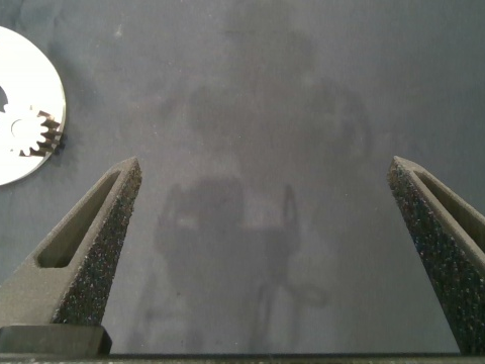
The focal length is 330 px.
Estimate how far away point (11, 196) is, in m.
0.284
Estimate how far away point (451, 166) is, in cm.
31.1
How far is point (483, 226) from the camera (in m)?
0.088
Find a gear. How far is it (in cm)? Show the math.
Position in the image: (25, 126)
Edges: (22, 155), (29, 108)
Apparent span = √((29 − 22)² + (155 − 108)²) = 48 px
True span ≈ 3.7 cm
Depth = focal length × true span ÷ apparent span = 330 × 3.7 ÷ 48 = 25.4 cm
